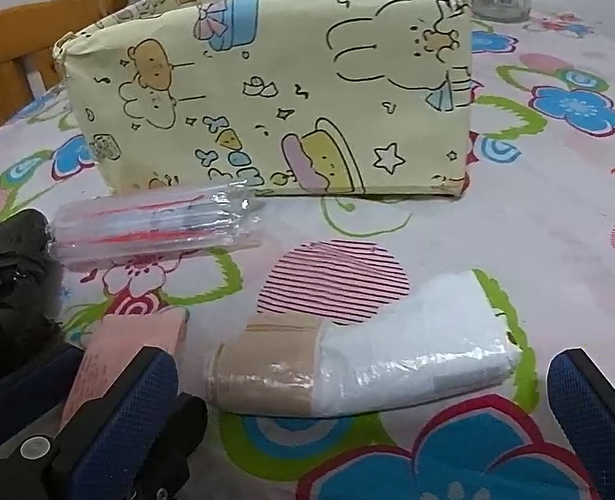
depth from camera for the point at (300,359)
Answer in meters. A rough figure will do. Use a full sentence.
The range from the camera to the point at (300,359) is 0.13 meters.

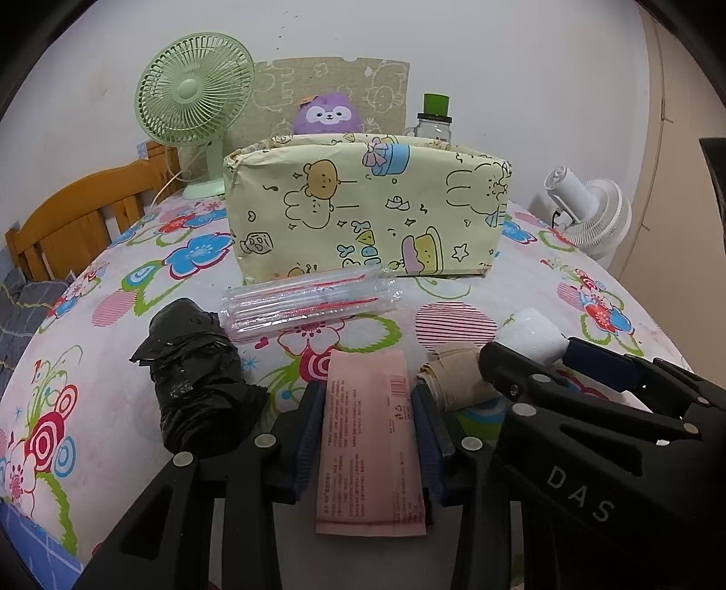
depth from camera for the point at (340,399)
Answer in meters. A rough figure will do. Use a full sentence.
The range from the camera to the point at (340,399) is 0.12 meters.

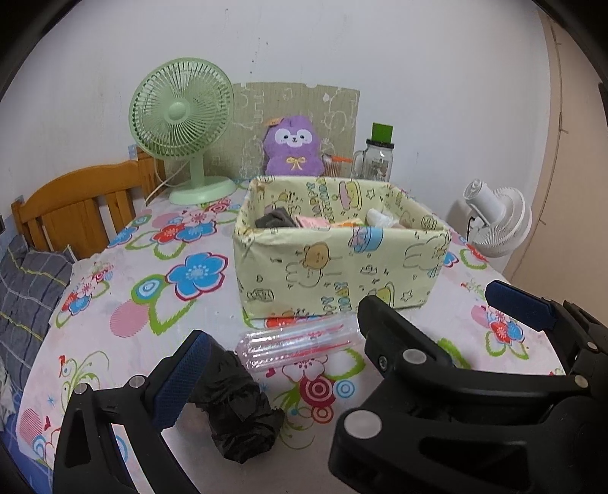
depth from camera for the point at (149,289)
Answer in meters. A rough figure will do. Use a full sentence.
The range from the camera to the point at (149,289) is 0.24 meters.

